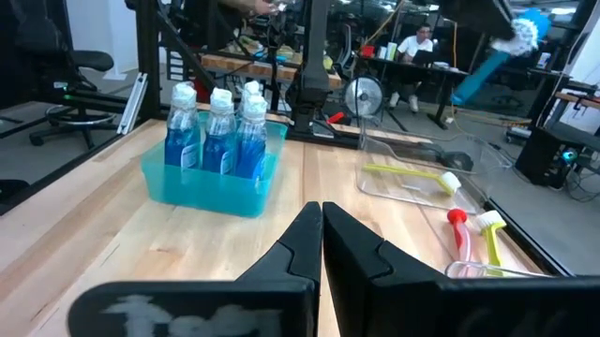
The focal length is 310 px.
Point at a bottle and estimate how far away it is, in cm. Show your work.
Location: (219, 141)
Opposite edges: (217, 173), (223, 90)
Size in pixels = √((223 - 217)² + (173 - 90)²) = 83 px
True size ≈ 11.2 cm
Depth = focal length · true size / size in pixels = 310 · 11.2 / 83 = 41.8 cm
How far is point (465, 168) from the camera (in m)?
0.70
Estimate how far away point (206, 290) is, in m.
0.03
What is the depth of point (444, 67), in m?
4.01
